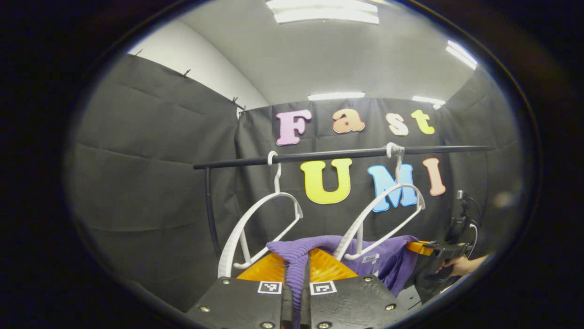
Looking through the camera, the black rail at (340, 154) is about 0.285m away.
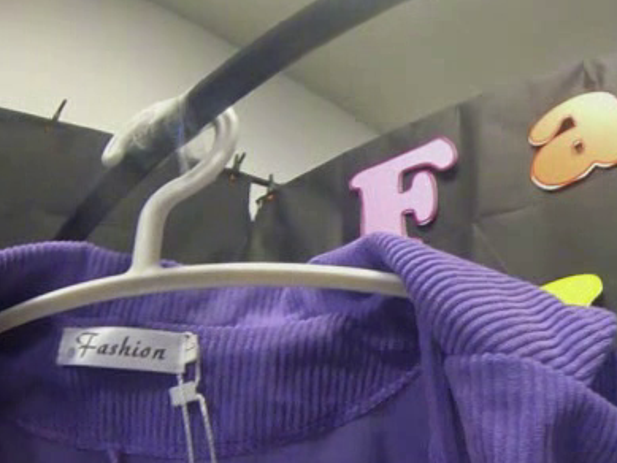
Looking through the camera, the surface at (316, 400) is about 0.167m away.
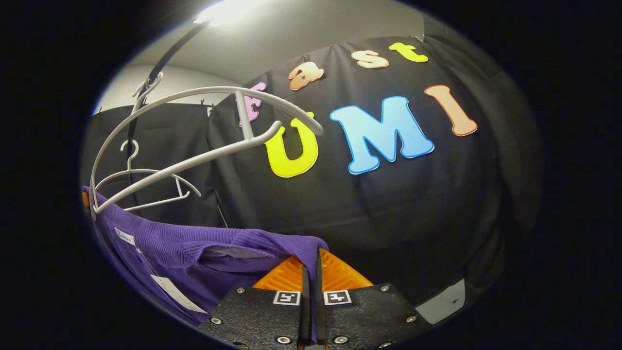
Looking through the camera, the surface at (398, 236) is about 0.470m away.
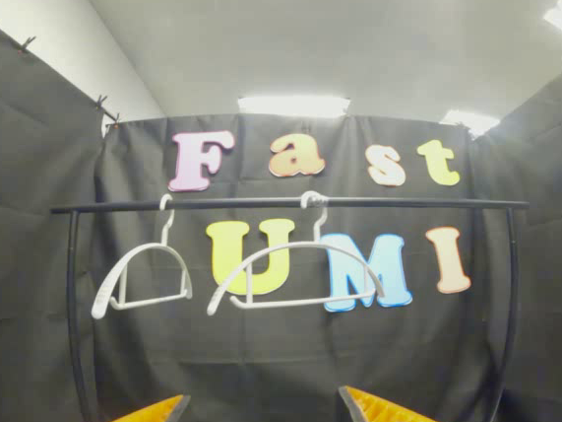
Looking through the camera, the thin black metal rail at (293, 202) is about 0.541m away.
